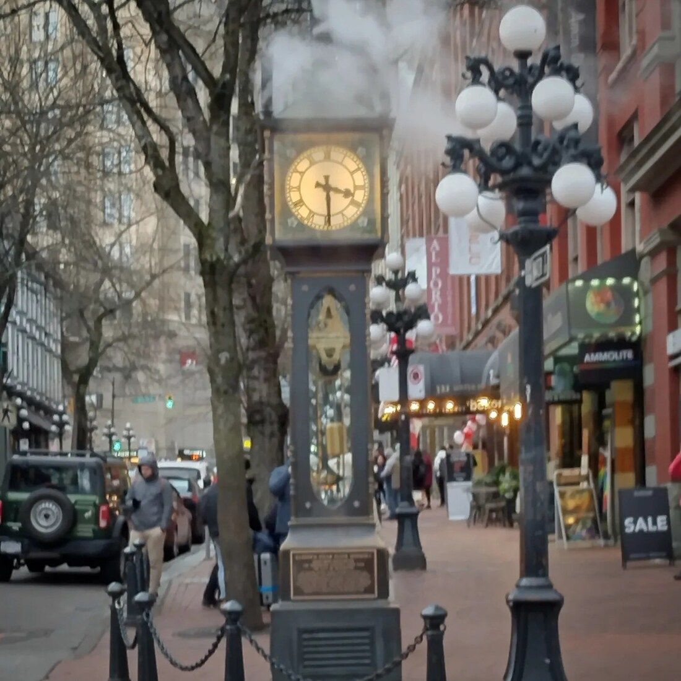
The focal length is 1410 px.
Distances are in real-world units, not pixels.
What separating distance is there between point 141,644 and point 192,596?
30.6ft

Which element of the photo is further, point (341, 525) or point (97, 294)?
point (97, 294)

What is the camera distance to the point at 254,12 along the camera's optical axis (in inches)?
587

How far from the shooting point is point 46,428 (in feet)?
226

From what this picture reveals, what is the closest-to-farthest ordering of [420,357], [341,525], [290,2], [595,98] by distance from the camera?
[341,525] < [290,2] < [595,98] < [420,357]

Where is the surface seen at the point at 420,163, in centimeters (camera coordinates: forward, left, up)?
(4566, -260, 572)

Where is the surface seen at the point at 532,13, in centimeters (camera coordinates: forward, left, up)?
(1016, -138, 236)

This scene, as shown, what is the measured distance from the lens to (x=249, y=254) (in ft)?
46.5

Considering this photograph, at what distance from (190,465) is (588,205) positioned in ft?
80.5

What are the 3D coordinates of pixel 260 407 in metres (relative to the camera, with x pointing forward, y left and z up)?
(19.66, 1.11, -0.93)

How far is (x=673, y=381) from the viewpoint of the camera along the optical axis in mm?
20594

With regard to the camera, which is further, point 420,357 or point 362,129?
point 420,357

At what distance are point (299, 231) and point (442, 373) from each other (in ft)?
77.5

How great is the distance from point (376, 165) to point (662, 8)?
11852 millimetres

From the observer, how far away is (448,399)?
107 feet

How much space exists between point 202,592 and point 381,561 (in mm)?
9497

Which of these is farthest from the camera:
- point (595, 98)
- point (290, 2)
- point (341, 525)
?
point (595, 98)

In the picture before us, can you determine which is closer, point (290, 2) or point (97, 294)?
point (290, 2)

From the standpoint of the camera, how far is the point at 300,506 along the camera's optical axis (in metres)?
10.1

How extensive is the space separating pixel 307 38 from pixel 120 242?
3167 centimetres

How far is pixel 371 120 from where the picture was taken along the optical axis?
10.3m

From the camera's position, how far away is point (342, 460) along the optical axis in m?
10.2

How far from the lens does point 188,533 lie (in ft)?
95.6
